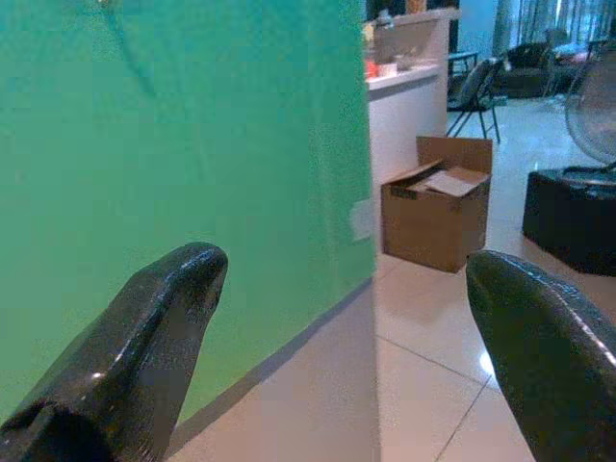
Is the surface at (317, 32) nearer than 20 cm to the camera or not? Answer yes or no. no
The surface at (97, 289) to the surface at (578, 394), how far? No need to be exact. around 25 cm
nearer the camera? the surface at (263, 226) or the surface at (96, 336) the surface at (96, 336)
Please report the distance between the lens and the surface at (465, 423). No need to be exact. around 91 cm
